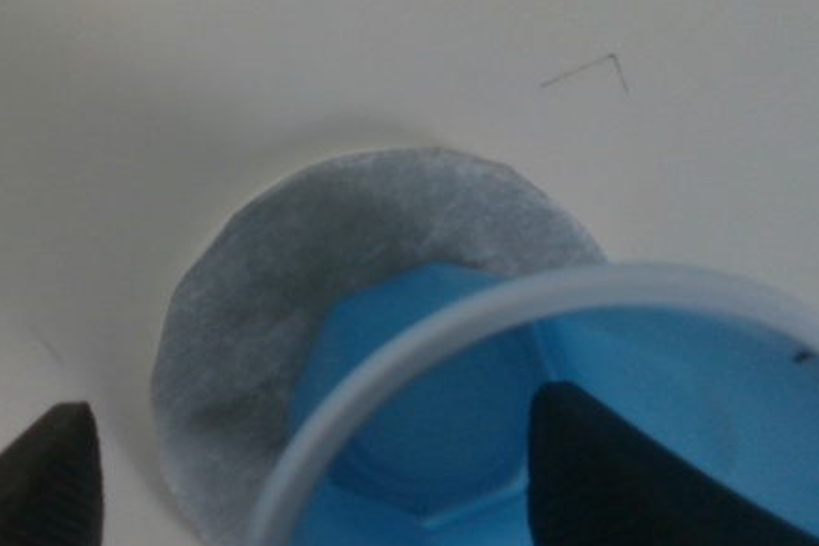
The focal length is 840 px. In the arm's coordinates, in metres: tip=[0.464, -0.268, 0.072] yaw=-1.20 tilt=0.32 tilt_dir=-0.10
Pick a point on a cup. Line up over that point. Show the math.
Cup: at (446, 397)
Where the gripper would land: (292, 406)
Gap right in the picture ≈ 0.029 m
Gap up in the picture ≈ 0.000 m
Picture right, in the arm's axes = (cos(yaw), sin(yaw)) = (cos(-1.20), sin(-1.20)) = (0.362, -0.932)
Picture up, in the arm's axes = (-sin(yaw), cos(yaw)) = (0.932, 0.362)
Move = gap right × picture right + gap up × picture up = 0.029 × (0.362, -0.932) + 0.000 × (0.932, 0.362) = (0.010, -0.027) m
Goal = tip + move = (0.464, -0.268) + (0.010, -0.027) = (0.474, -0.295) m
Distance to move = √(0.010² + (-0.027)²) = 0.029 m
Already lined up (within 0.02 m)? 0.029 ≥ 0.02, so no
